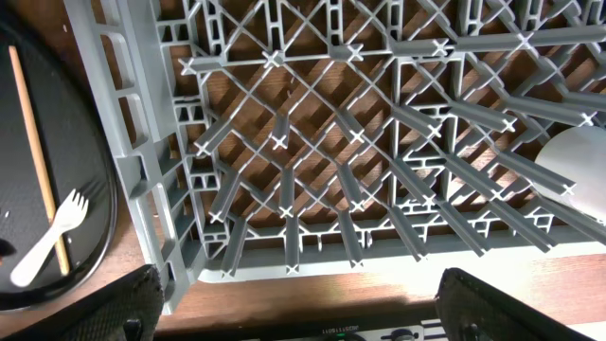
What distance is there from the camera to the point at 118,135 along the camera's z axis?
0.658 feet

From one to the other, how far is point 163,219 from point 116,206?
0.311ft

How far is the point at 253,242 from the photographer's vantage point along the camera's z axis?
1.133 feet

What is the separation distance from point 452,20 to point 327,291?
0.32m

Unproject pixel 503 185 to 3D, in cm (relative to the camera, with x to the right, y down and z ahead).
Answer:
(21.6, 1.6, 32.4)

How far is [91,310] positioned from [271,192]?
0.801 feet

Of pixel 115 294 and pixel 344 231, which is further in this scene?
pixel 344 231

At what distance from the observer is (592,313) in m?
0.40

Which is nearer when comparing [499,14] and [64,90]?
[499,14]

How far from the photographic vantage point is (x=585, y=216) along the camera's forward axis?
0.906ft

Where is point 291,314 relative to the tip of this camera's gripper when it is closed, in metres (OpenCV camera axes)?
(-0.012, 0.148, 0.295)

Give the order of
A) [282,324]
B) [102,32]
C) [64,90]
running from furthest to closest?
[282,324]
[64,90]
[102,32]

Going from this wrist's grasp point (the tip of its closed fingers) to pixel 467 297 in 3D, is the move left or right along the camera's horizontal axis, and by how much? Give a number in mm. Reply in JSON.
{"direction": "right", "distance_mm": 44}

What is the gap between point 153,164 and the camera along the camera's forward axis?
0.24 metres

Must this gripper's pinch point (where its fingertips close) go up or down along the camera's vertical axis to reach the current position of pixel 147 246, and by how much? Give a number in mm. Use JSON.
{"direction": "down", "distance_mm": 23}

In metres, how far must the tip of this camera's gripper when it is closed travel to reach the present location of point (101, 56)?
0.18

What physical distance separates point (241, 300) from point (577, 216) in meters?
0.36

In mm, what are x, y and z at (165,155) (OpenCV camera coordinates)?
(-123, -13, 279)

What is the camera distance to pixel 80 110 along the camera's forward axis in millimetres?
289

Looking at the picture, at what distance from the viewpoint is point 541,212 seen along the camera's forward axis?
0.33m

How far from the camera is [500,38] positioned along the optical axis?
207mm

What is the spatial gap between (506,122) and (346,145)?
0.14 metres

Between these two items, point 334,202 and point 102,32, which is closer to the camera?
point 102,32

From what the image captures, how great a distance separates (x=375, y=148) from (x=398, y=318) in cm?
23.1

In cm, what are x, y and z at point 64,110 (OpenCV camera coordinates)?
(-22.3, -5.7, 28.8)

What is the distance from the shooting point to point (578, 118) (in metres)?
0.21

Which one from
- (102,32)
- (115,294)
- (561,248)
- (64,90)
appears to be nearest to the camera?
(115,294)
